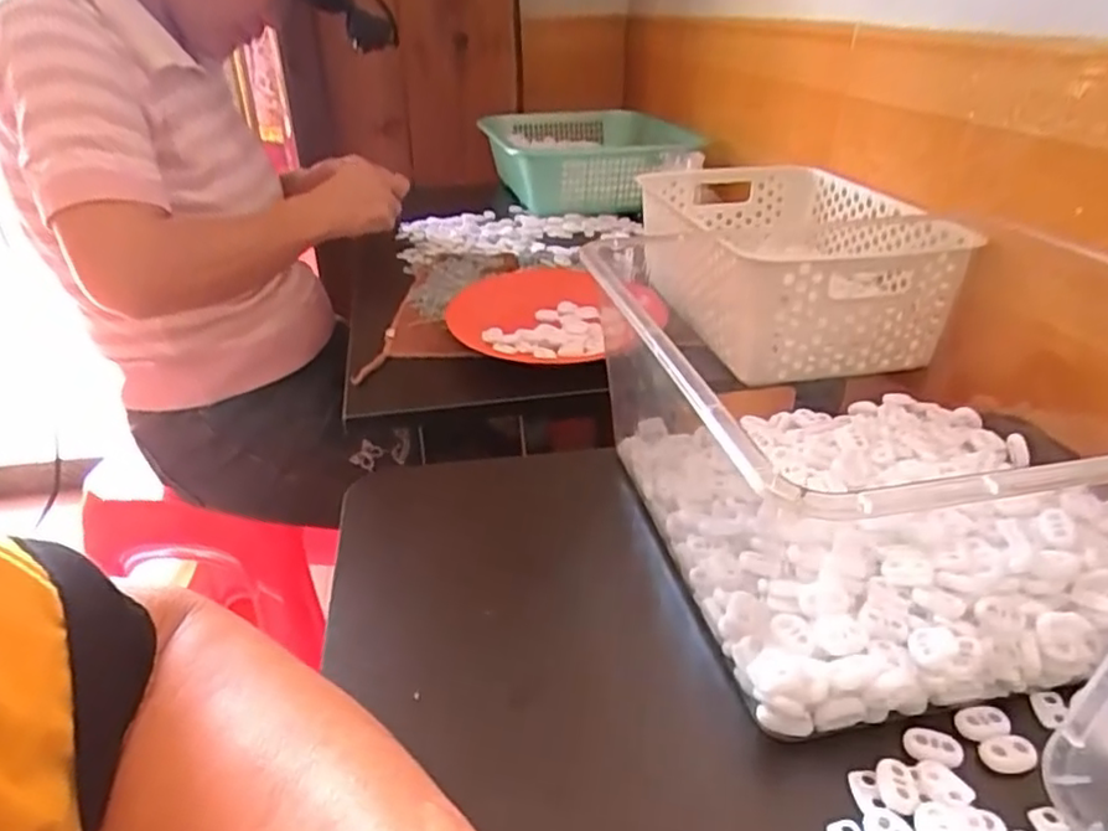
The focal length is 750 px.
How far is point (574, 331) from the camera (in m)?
0.691
